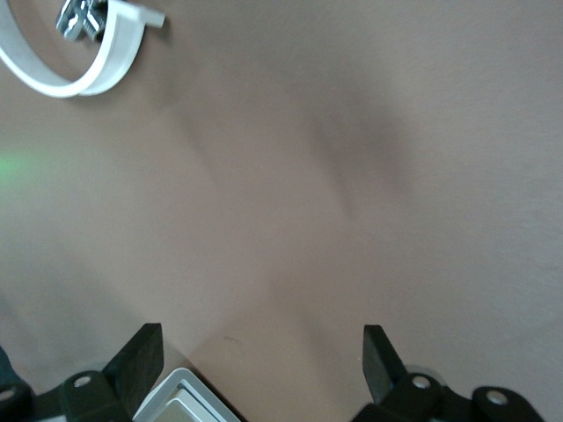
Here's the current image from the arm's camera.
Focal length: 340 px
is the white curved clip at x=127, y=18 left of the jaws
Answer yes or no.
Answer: Yes.
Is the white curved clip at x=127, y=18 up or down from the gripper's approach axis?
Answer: Up.
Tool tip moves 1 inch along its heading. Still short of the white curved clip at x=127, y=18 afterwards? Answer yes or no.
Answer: Yes.
